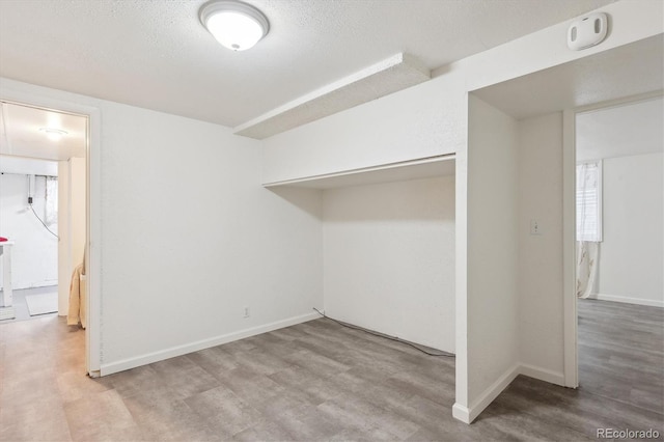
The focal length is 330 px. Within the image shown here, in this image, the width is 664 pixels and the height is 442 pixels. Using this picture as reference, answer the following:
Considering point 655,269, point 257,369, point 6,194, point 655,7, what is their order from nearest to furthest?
1. point 655,7
2. point 257,369
3. point 655,269
4. point 6,194

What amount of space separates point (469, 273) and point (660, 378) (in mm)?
2114

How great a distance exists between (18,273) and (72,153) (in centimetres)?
409

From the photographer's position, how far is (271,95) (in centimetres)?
296

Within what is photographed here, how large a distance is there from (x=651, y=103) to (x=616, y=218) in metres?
3.17

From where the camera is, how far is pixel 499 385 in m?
2.56

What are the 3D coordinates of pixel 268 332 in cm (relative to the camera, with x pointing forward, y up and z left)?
(407, -136, 78)

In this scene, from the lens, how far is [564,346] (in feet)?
8.70

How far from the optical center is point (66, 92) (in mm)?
2830

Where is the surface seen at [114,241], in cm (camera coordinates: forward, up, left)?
(305, -18, 199)

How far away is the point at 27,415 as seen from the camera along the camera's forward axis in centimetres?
231

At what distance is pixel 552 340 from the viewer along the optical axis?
2.73 m

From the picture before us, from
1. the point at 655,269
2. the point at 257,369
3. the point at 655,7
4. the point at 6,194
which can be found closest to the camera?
the point at 655,7

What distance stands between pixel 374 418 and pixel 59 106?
348 cm

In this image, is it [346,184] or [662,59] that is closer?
[662,59]

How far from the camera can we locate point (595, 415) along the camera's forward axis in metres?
2.24

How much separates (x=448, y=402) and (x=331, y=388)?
0.89 metres

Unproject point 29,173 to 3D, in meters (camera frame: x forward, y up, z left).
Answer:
(6.88, 0.98, 6.25)

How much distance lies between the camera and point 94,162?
295 cm

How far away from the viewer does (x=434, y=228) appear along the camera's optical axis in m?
3.49

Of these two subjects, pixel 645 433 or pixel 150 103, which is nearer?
pixel 645 433

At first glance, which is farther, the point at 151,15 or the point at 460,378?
the point at 460,378

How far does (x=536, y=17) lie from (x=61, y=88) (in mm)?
3500
